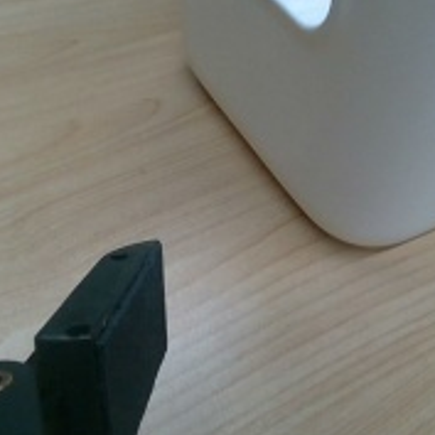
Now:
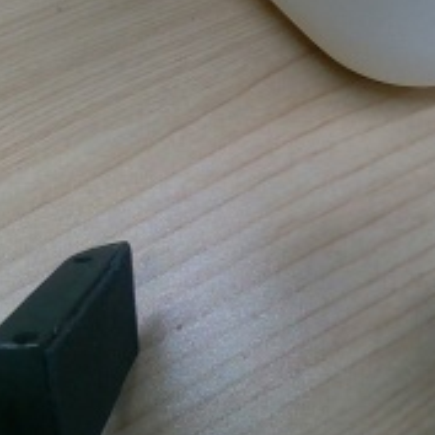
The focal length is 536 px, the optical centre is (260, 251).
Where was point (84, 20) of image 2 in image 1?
[159, 181]
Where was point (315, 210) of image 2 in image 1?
[306, 316]
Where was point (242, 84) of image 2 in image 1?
[261, 233]
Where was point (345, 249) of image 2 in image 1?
[323, 341]
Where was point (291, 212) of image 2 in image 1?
[292, 317]
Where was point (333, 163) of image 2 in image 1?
[316, 288]
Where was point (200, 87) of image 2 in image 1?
[236, 233]
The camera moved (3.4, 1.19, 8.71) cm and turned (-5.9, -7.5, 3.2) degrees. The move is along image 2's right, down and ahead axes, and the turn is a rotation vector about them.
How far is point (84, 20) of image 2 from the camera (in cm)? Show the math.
In image 1: (159, 181)
Lens distortion: small
Corrected for the turn = (159, 181) rotated by (5.9, 7.5, -3.2) degrees = (224, 129)
Shift in x = 224 - 84 = 140 px
Pixels from centre = 224 - 260 = -36 px
Depth = (focal length * move right - pixels from centre * move ahead) / shift = (536 * 3.4 - (-36) * 8.71) / 140 = (1822.4 - (-313.56)) / 140 = 2135.96 / 140 = 15.3 cm
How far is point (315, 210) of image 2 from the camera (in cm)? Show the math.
In image 1: (306, 316)
Lens distortion: small
Corrected for the turn = (306, 316) rotated by (5.9, 7.5, -3.2) degrees = (379, 257)
Shift in x = 379 - 315 = 64 px
Pixels from centre = 379 - 260 = 119 px
Depth = (focal length * move right - pixels from centre * move ahead) / shift = (536 * 3.4 - 119 * 8.71) / 64 = (1822.4 - 1036.49) / 64 = 785.91 / 64 = 12.3 cm
